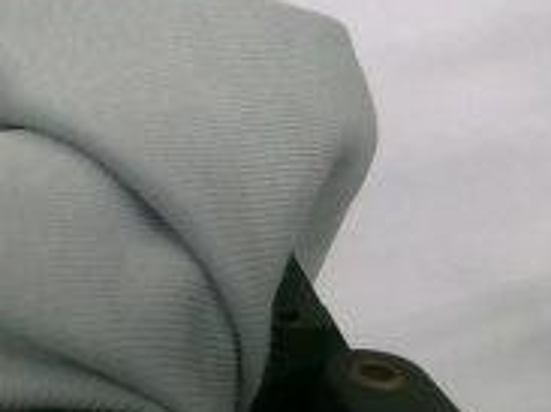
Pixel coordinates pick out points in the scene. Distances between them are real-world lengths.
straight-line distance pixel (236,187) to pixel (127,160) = 1.3 cm.
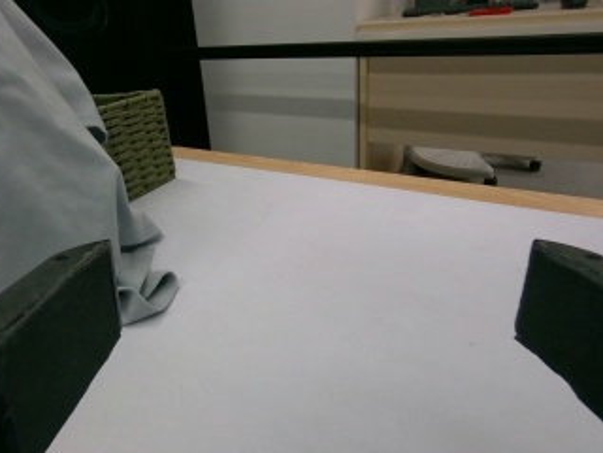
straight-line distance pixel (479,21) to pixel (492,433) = 136.1 cm.
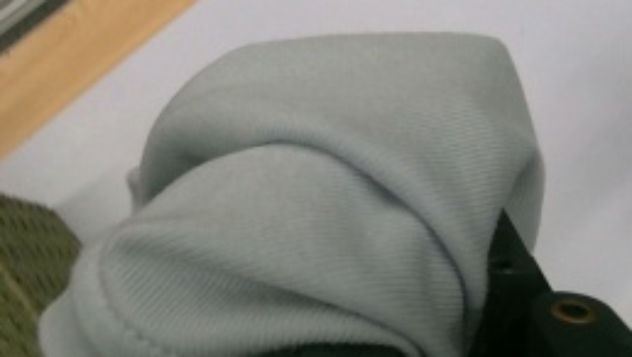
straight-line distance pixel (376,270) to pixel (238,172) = 2.4 cm.
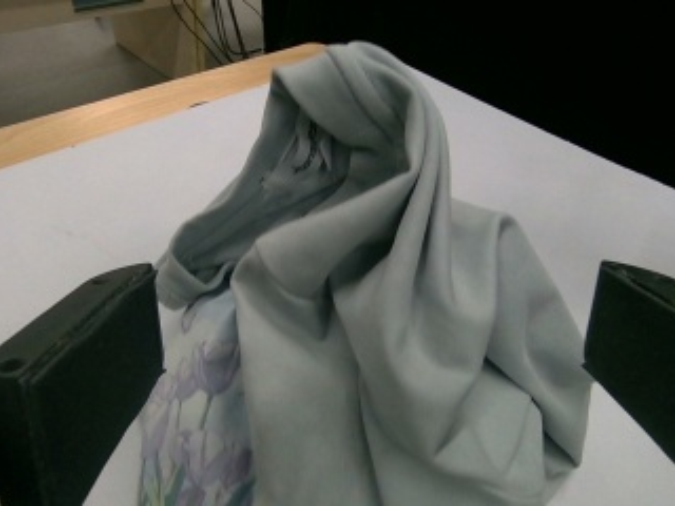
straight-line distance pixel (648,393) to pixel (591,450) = 21.3 cm.
